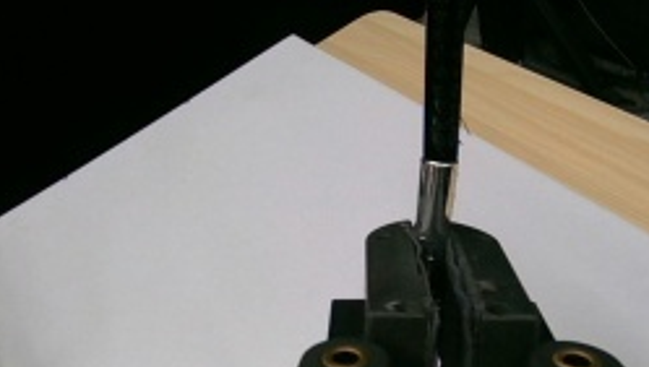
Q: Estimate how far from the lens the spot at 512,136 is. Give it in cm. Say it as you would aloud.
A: forty-one centimetres
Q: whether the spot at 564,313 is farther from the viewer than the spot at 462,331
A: yes
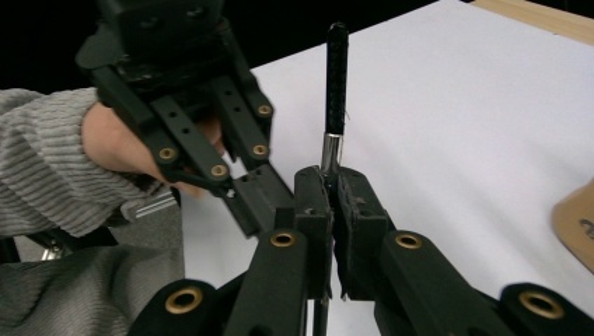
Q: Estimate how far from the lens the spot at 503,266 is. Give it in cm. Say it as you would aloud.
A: twenty-one centimetres
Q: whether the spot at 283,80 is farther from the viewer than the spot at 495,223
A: yes
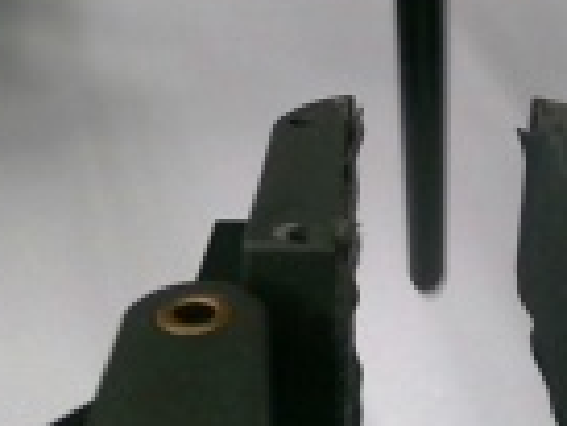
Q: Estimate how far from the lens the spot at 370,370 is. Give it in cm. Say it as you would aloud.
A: nineteen centimetres
